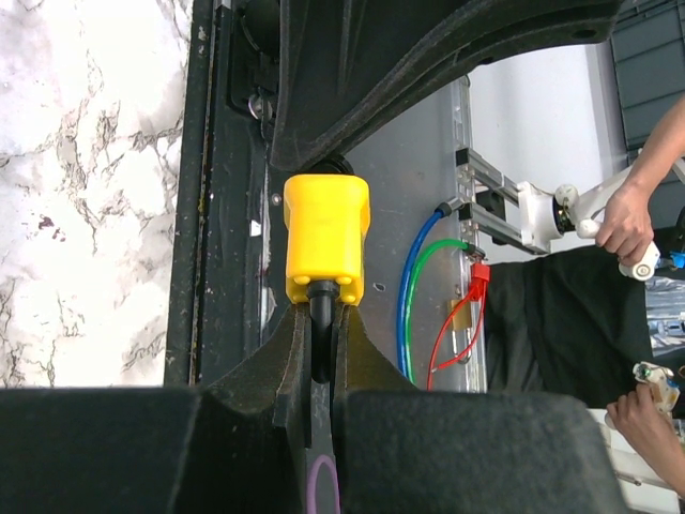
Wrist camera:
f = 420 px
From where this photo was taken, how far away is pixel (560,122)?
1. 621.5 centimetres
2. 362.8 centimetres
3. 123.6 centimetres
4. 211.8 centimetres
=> 4
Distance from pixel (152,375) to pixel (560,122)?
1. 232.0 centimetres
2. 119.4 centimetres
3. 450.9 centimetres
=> 1
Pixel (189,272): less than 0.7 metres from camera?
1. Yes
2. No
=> 1
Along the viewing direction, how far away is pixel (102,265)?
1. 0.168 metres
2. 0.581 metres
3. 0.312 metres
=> 3
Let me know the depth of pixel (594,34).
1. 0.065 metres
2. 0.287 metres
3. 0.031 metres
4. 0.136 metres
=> 4
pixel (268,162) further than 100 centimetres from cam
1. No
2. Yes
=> 1
